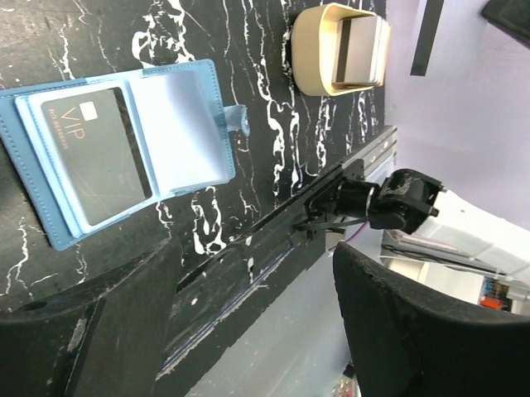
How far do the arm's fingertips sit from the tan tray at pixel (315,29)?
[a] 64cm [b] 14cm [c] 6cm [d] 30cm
d
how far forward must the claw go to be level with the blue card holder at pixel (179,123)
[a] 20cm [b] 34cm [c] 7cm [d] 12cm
d
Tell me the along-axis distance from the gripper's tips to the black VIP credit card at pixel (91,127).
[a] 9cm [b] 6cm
a
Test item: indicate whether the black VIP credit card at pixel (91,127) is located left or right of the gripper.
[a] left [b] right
a
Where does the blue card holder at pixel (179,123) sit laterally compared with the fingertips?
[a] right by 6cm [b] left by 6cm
b
